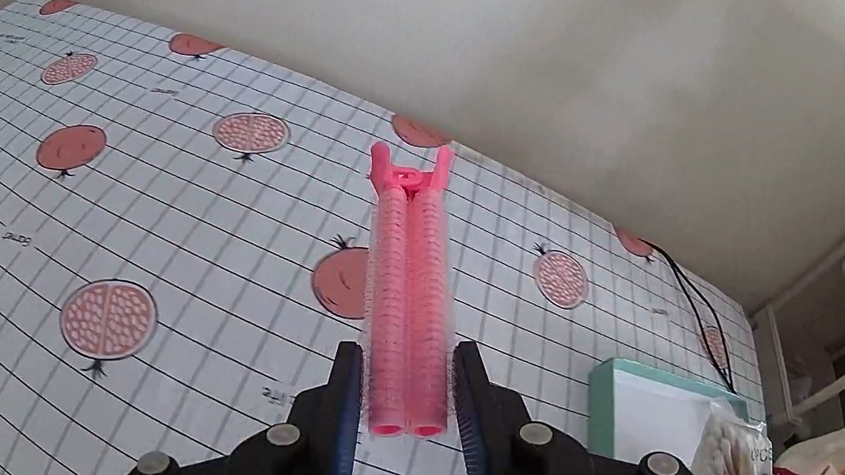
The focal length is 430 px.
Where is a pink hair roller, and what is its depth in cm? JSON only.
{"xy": [410, 302], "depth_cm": 12.3}
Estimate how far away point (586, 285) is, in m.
0.40
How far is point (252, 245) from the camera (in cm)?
30.6
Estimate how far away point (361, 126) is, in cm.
42.8
